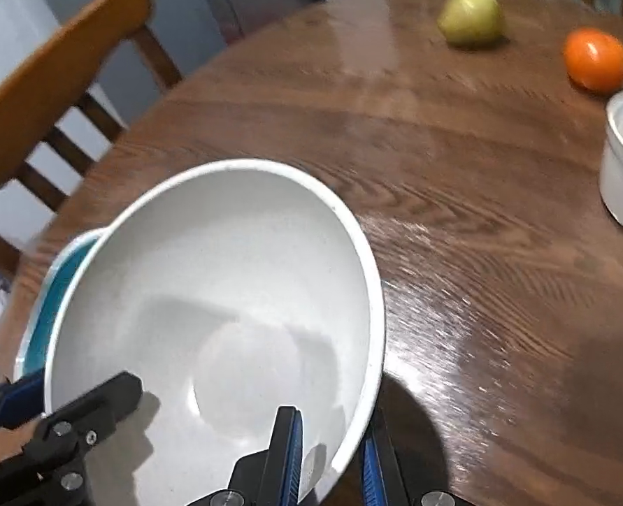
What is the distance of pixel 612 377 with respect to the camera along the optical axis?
17.5 centimetres

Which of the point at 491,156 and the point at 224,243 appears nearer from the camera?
the point at 224,243

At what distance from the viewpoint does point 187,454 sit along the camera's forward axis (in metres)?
0.16

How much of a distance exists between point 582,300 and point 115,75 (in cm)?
171.4

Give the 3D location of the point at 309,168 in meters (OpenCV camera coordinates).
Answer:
(-0.002, -0.064, 0.321)

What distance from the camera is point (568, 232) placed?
0.757 feet

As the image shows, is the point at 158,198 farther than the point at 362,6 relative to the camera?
No

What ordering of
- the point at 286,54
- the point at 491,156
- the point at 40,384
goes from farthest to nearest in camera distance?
the point at 286,54 > the point at 491,156 > the point at 40,384

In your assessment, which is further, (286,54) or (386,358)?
(286,54)

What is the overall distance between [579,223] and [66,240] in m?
0.42

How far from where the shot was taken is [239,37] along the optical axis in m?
1.14

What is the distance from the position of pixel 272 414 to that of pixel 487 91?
308 millimetres

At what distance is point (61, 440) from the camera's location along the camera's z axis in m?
0.12

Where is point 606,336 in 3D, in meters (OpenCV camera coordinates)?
(0.157, 0.040, 0.188)

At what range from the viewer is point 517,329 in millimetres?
206

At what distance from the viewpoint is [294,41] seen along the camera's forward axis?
472 mm

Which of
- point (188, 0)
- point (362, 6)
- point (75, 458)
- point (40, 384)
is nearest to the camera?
point (75, 458)

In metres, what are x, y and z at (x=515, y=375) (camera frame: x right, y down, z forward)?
(0.102, 0.059, 0.192)

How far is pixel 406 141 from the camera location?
0.31 metres

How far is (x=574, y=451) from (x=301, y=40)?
18.96 inches

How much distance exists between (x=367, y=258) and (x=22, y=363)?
0.866 ft

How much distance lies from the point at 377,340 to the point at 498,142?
0.24 metres

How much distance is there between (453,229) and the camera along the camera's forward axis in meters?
0.25
